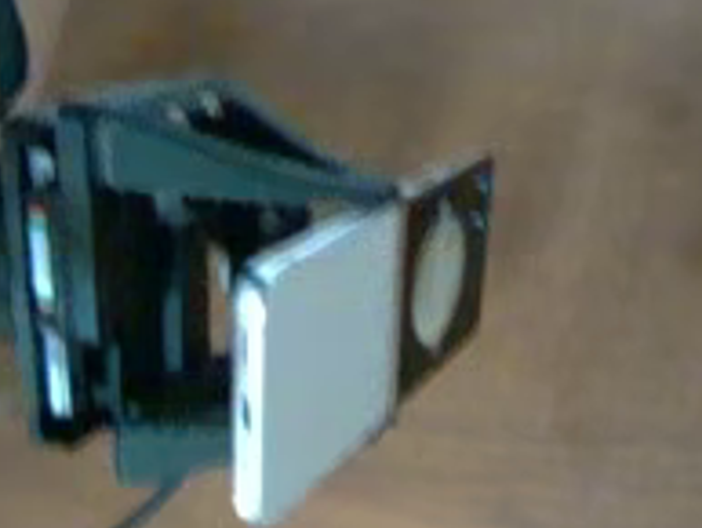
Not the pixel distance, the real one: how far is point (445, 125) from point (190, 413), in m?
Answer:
0.27 m or so.
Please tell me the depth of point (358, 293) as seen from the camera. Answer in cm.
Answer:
The depth is 34 cm.
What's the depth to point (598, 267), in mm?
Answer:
The depth is 491 mm.
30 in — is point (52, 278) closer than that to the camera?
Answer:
yes
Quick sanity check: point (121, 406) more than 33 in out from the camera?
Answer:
no
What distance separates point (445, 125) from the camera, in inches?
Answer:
Roughly 24 in from the viewpoint.
